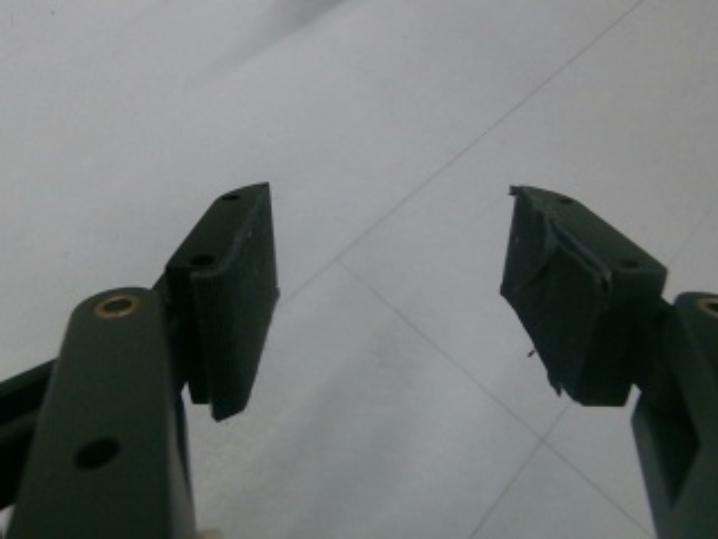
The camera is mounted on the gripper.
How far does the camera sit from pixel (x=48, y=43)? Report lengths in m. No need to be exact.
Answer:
0.23
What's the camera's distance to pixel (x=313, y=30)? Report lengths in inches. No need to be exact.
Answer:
10
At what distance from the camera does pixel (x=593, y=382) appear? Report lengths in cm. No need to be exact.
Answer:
9
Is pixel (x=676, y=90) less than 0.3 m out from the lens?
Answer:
Yes.
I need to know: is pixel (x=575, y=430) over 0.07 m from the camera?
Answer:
Yes.
